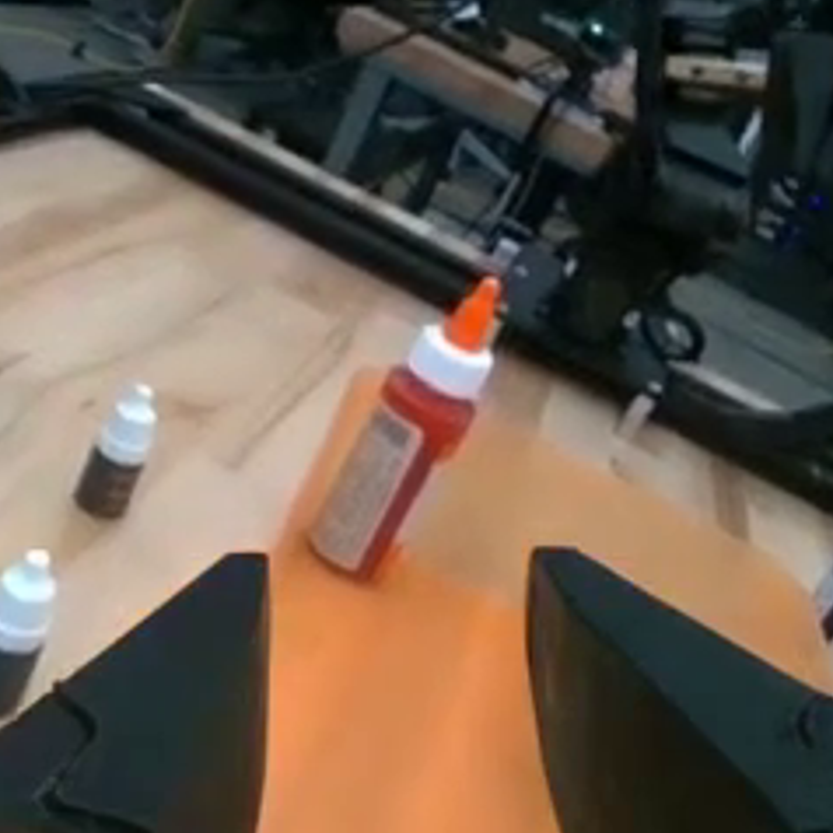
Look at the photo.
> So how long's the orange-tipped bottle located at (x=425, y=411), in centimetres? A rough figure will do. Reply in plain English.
In the real world, the longest dimension of the orange-tipped bottle located at (x=425, y=411) is about 12 centimetres.
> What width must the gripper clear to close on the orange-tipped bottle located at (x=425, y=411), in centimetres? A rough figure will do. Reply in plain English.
The real-world width of the orange-tipped bottle located at (x=425, y=411) is close to 3 centimetres.
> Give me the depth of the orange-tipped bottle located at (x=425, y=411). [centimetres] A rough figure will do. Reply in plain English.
From the lens, the orange-tipped bottle located at (x=425, y=411) is about 40 centimetres away.
